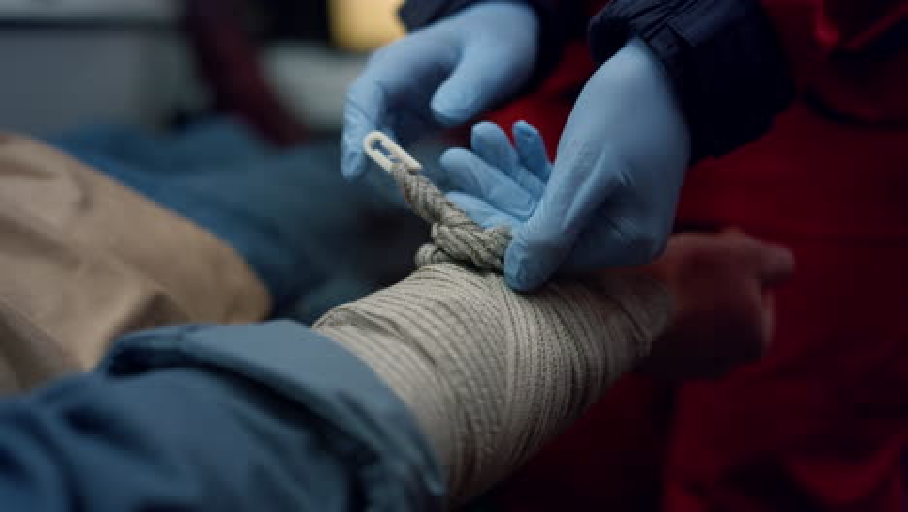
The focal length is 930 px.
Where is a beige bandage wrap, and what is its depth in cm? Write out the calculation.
Position in the image: (495, 348)
Opposite edges: (317, 328), (639, 359)
Span in the image = sqrt((639 - 317)^2 + (359 - 328)^2) = 323 px
True span ≈ 15.6 cm
Depth = focal length * true span / span in the image = 930 * 15.6 / 323 = 44.9 cm
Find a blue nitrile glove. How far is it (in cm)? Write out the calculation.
Position in the image: (584, 175)
Opposite edges: (505, 255), (680, 107)
Span in the image = sqrt((680 - 505)^2 + (255 - 107)^2) = 229 px
True span ≈ 12.0 cm
Depth = focal length * true span / span in the image = 930 * 12.0 / 229 = 48.7 cm
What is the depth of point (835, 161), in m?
0.64
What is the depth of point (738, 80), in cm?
50.2
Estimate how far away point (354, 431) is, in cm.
38.2
